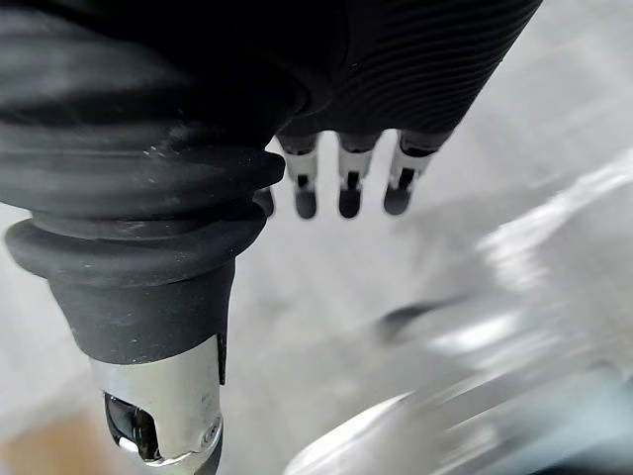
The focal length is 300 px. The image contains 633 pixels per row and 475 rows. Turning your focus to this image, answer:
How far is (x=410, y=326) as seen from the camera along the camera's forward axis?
527mm

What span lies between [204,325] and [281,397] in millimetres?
582

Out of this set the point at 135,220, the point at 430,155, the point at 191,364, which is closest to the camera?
the point at 135,220

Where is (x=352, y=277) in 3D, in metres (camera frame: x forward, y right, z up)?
(0.558, 0.082, -0.053)

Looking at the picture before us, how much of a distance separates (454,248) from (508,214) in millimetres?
102

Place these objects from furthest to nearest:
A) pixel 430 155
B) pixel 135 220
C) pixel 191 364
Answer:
pixel 430 155 > pixel 191 364 > pixel 135 220

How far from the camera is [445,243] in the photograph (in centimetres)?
51.9

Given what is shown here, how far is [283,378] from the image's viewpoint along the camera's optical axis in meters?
0.59

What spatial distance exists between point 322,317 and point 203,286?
520 mm

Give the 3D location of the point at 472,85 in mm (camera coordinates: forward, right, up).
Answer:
(88, 48, 49)

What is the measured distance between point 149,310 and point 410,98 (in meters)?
0.08

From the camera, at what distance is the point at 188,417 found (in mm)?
105

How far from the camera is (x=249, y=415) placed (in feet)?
1.99

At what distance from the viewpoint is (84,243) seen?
0.177 ft

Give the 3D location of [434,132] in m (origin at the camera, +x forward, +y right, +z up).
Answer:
(0.116, 0.049, 0.046)

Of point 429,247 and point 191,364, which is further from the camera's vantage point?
point 429,247

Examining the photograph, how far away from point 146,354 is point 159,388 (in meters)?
0.01

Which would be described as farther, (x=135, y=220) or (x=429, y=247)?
(x=429, y=247)

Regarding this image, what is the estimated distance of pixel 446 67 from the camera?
0.07 metres

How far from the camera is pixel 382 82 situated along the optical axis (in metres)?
0.07

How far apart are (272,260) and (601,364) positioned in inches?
22.48

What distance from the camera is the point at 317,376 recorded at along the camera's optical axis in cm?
56.9

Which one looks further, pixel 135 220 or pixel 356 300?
pixel 356 300
